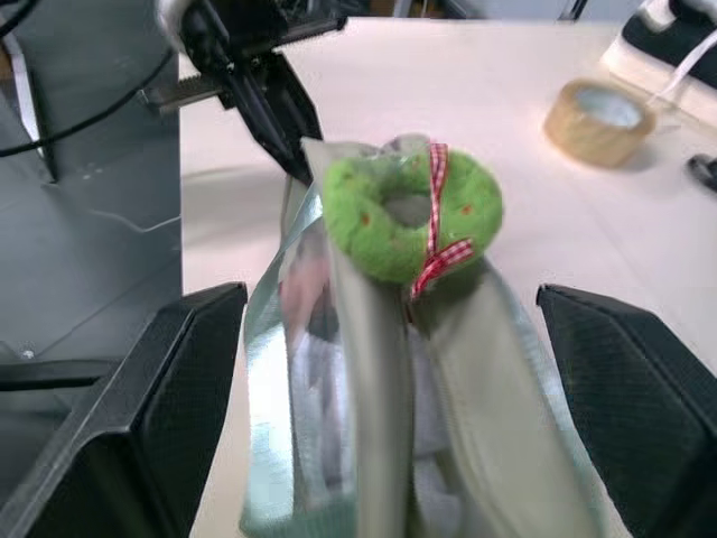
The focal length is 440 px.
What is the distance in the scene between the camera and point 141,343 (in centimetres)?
6.9

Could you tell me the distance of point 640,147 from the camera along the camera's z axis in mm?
497

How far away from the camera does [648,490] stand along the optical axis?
0.065 metres

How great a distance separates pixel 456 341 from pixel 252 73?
6.33 inches

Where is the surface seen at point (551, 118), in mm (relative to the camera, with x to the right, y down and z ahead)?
(214, -161, 473)

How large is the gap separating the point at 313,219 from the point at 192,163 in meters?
0.247

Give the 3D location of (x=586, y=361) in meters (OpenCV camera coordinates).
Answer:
(0.043, 0.017, 0.081)

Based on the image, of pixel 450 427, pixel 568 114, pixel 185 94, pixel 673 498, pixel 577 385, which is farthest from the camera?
pixel 568 114

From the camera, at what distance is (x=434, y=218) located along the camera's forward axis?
155 millimetres

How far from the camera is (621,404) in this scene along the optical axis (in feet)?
0.231

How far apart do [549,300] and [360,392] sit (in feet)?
0.192

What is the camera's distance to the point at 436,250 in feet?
0.490

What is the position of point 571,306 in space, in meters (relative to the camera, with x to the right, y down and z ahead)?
(0.044, 0.008, 0.088)

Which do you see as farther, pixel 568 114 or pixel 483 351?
pixel 568 114

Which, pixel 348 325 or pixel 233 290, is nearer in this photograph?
pixel 233 290

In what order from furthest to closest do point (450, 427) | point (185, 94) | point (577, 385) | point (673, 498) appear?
point (185, 94) > point (450, 427) > point (577, 385) > point (673, 498)

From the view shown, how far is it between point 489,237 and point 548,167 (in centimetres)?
34.8

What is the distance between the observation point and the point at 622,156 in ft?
1.546

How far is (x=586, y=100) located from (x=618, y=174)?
10.7 cm

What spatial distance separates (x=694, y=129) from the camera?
1.755ft

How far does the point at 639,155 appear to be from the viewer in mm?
487

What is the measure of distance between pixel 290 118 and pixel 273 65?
1.13 inches

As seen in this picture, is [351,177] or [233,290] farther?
[351,177]
